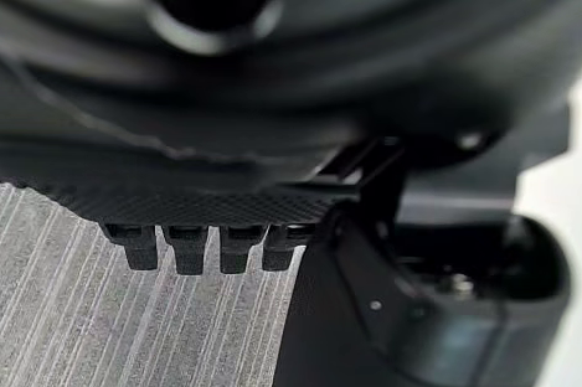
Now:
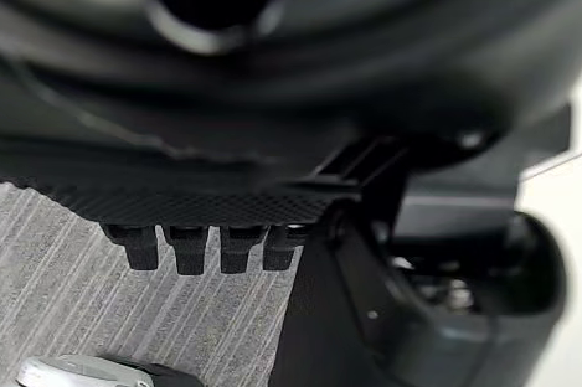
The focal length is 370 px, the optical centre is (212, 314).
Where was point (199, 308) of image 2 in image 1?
[166, 347]
